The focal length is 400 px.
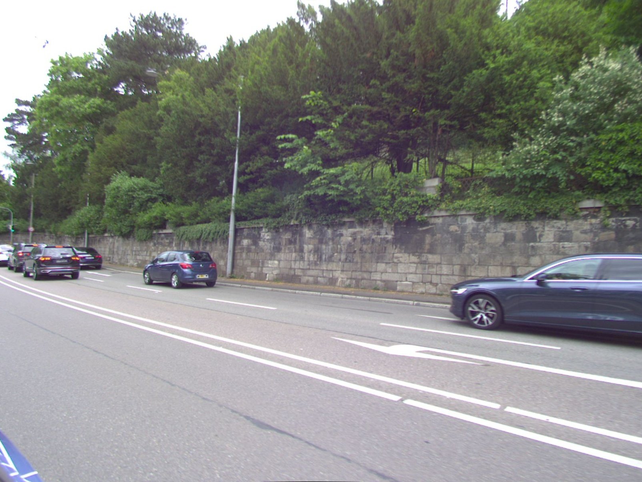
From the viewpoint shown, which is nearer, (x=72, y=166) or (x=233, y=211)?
(x=233, y=211)

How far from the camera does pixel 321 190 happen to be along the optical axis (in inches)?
547

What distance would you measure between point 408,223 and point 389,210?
0.75 meters

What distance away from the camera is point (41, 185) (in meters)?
51.8

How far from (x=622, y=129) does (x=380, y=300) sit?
686 cm

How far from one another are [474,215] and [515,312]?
4875mm

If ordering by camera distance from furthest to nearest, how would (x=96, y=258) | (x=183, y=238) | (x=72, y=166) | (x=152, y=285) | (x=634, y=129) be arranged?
(x=72, y=166) → (x=96, y=258) → (x=183, y=238) → (x=152, y=285) → (x=634, y=129)

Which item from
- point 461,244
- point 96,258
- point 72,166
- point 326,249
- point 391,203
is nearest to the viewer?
point 461,244

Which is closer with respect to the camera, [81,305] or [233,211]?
[81,305]

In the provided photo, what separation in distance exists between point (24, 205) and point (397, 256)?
198 ft

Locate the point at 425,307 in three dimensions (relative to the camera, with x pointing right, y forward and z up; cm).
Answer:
(263, 1017, -164)

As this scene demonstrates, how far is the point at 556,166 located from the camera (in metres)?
9.75

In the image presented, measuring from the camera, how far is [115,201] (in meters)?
29.0

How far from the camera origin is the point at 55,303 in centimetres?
1093

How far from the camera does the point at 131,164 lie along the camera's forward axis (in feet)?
112

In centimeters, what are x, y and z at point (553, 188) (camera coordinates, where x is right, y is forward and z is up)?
(590, 1026, 128)

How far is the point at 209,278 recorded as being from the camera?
14.6m

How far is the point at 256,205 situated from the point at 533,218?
12.8 meters

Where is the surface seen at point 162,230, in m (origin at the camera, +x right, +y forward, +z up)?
(-9.76, 24.50, 0.64)

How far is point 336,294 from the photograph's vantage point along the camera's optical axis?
12.7m

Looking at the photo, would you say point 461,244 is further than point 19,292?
No

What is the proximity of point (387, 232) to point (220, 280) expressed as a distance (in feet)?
21.3

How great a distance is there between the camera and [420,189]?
12.4 m
